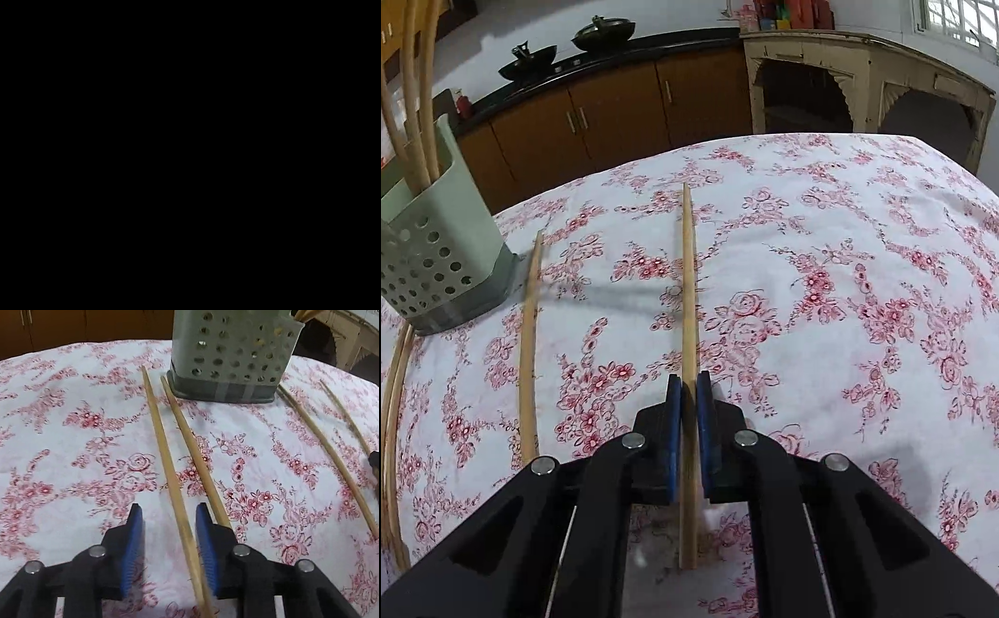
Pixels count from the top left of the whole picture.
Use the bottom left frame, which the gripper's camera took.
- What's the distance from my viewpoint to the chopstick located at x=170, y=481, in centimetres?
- approximately 15.5 centimetres
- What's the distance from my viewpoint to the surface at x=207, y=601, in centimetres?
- approximately 10.8 centimetres
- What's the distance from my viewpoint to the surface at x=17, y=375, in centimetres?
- approximately 21.7 centimetres
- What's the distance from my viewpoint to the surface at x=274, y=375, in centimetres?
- approximately 21.6 centimetres
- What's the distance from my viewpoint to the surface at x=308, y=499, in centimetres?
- approximately 16.4 centimetres
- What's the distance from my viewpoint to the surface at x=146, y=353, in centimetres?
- approximately 27.8 centimetres
